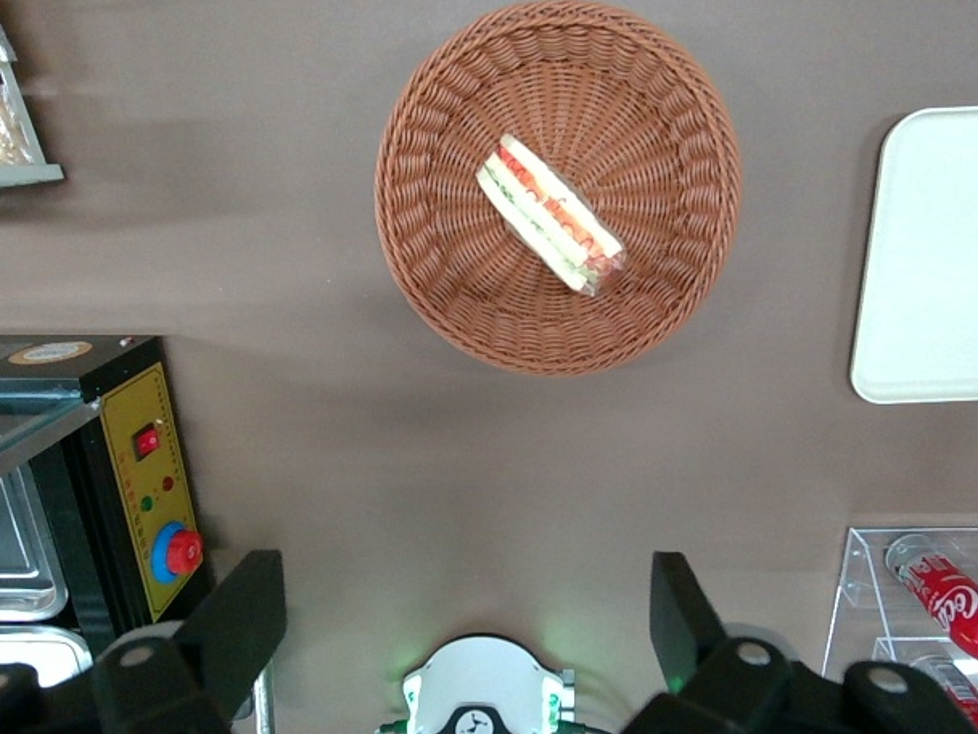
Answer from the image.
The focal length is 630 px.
[request] Where does the reddish-brown wicker basket at <613, 103> sit relative to the end effector, in its frame, along all three axes in meters? Answer in JSON. Positive means right and down and forward.
[reply] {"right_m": 0.092, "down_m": -0.203, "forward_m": 0.387}
